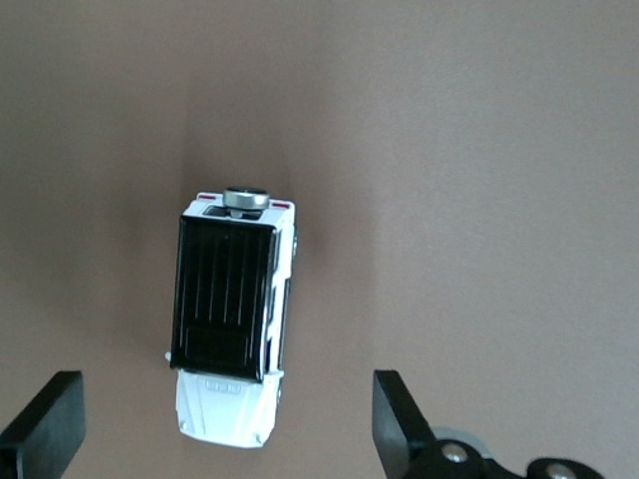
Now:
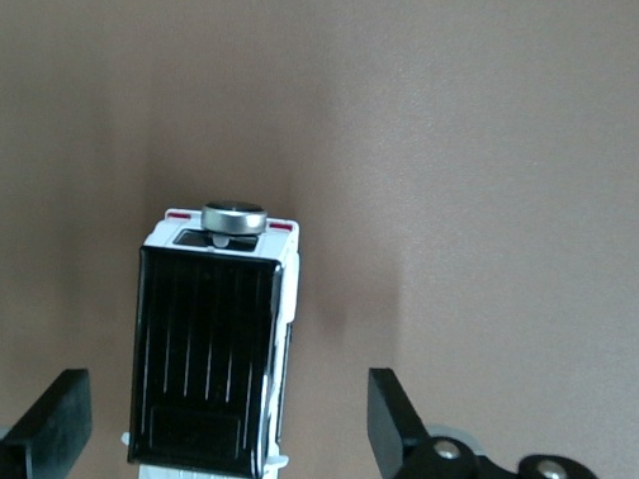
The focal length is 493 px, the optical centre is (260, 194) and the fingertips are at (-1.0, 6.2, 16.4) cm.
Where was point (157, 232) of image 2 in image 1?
[192, 207]
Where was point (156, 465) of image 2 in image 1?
[189, 372]
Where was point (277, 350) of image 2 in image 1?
[273, 289]
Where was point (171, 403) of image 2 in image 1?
[200, 325]
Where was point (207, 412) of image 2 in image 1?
[225, 331]
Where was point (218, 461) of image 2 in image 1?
[232, 367]
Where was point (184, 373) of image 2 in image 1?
[209, 304]
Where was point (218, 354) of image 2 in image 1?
[233, 291]
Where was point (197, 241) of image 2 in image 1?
[219, 213]
